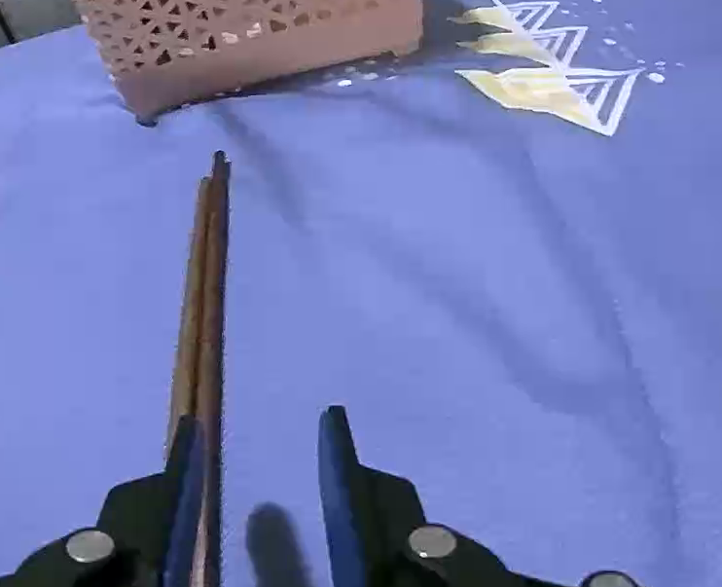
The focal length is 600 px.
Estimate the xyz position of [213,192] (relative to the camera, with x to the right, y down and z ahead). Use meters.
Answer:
(-0.056, -0.039, 0.224)

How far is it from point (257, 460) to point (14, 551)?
78 mm

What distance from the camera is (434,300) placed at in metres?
0.18

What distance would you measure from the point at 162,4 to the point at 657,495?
26.0 cm

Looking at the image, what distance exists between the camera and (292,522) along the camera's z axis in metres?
0.14

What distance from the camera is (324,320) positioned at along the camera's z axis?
179 mm

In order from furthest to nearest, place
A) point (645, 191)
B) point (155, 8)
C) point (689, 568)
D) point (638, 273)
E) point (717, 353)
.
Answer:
point (155, 8) > point (645, 191) > point (638, 273) > point (717, 353) > point (689, 568)

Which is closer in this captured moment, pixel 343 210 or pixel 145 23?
pixel 343 210

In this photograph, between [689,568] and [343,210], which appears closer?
[689,568]

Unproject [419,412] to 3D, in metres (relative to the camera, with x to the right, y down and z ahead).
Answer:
(0.016, 0.031, 0.155)

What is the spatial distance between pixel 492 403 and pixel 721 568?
76 millimetres

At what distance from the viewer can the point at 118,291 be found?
20.1 cm

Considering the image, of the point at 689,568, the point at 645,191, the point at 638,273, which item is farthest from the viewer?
the point at 645,191

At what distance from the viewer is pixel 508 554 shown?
0.13 meters

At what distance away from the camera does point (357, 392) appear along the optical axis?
162 millimetres

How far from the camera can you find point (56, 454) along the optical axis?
0.525 ft

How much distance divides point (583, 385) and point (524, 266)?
4.4cm

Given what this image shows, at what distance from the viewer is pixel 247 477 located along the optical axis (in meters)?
0.15

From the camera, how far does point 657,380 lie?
149 millimetres

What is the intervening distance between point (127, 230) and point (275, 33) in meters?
0.12

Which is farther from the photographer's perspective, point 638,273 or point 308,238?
point 308,238

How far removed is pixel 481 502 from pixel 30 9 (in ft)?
2.49

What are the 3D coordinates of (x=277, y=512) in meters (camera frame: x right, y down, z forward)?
(-0.020, 0.055, 0.143)
